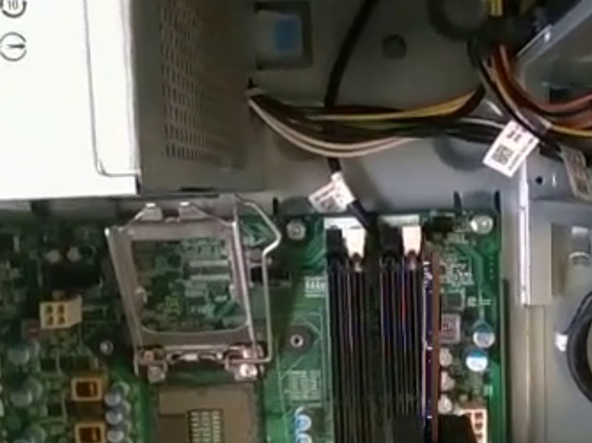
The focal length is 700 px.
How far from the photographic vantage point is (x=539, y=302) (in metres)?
0.268

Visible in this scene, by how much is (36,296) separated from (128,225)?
5.9cm

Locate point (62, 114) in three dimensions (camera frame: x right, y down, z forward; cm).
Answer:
(-4.2, -1.9, 13.3)

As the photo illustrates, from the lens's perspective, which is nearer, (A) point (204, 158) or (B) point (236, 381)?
(A) point (204, 158)

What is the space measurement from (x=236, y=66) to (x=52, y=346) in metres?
0.133

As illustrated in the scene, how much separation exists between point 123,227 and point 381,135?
100mm

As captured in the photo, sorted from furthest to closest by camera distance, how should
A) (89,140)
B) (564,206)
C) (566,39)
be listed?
(564,206) → (566,39) → (89,140)

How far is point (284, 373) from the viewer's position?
0.276 m

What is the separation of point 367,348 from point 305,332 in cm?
2.5

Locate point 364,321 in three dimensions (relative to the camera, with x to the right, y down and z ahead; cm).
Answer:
(2.6, 3.8, 26.6)

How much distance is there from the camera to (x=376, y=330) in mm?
265

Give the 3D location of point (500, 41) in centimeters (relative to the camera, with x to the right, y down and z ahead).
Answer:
(6.3, -5.5, 21.1)

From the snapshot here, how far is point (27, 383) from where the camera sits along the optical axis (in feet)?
0.931

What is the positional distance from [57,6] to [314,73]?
155mm

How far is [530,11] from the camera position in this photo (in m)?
0.202

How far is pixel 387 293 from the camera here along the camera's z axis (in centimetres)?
26.4

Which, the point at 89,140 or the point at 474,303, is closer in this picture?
the point at 89,140

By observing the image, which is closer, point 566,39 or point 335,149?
point 566,39

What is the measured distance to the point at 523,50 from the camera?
0.695ft

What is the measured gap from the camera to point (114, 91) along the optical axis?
0.132 meters

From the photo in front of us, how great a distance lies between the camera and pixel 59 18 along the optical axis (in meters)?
0.133

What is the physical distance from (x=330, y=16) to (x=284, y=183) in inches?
2.66

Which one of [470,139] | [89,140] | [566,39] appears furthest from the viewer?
[470,139]
